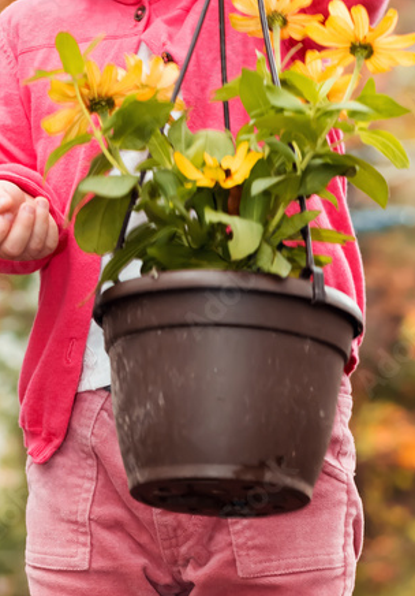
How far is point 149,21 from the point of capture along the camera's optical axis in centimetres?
207

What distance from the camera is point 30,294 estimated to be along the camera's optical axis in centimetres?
1296

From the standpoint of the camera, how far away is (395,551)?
541 inches

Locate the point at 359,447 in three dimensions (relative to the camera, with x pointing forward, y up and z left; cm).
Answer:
(1444, -162, -164)

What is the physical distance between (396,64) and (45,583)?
94cm

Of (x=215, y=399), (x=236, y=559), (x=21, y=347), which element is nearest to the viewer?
(x=215, y=399)

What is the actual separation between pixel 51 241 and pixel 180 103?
0.90 feet

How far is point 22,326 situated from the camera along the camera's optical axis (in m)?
11.0

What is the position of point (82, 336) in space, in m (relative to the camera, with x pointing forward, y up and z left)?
(2.03, -0.06, 0.19)

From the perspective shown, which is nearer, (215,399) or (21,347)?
(215,399)

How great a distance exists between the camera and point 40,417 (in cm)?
208

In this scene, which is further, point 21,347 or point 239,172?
point 21,347

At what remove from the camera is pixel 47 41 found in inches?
83.9

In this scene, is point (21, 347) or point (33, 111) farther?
point (21, 347)

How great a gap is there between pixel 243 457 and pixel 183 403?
0.31 feet

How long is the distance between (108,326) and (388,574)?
1234cm

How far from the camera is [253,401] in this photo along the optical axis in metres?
1.58

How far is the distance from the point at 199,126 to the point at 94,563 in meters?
0.69

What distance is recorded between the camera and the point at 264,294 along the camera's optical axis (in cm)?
158

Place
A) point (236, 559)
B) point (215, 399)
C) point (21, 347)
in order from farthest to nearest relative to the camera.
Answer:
point (21, 347) → point (236, 559) → point (215, 399)

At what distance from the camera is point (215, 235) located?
1657mm

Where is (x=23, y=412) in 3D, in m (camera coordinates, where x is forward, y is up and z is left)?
(2.09, -0.18, 0.29)

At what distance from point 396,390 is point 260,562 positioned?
12935mm
